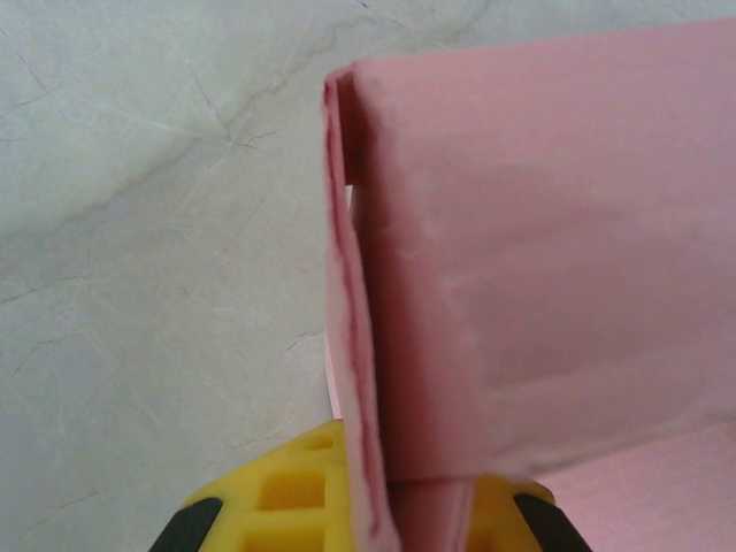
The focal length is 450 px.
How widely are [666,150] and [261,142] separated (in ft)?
0.48

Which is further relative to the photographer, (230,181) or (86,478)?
(230,181)

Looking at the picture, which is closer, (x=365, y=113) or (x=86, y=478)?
(x=86, y=478)

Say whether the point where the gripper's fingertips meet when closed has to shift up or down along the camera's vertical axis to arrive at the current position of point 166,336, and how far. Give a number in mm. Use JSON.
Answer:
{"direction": "up", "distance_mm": 19}

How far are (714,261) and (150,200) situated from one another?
7.37 inches

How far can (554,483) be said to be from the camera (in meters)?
0.13

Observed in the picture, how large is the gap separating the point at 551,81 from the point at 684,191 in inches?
2.47

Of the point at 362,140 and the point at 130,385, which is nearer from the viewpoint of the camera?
the point at 130,385

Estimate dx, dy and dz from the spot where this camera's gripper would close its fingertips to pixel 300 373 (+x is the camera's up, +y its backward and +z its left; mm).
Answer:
(8, -37, 18)

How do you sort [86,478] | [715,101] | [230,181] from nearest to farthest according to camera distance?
[86,478] < [230,181] < [715,101]

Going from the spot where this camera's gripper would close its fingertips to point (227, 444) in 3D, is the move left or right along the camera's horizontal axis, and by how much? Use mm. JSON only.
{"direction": "left", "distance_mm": 37}

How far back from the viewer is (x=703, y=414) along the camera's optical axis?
14.1 centimetres

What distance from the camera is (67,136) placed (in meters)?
0.13

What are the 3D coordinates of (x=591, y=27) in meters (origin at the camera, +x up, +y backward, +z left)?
(0.098, -0.175, -0.090)

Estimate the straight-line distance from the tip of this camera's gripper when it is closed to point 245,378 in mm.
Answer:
48

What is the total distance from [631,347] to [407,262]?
0.252 ft

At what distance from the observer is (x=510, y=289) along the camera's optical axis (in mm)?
140

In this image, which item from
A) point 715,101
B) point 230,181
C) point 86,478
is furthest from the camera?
point 715,101

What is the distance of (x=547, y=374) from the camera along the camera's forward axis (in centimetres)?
13.5

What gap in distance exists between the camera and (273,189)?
13.9 cm

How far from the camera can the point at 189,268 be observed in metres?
0.13

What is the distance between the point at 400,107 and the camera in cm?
15.2

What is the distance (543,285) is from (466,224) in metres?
0.03

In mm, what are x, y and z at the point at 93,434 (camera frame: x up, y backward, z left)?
(-41, -117, 70)

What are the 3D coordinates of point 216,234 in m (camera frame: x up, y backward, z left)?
(0.013, -0.133, 0.043)

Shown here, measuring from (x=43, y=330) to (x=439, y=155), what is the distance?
12.8cm

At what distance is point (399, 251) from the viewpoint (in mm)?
136
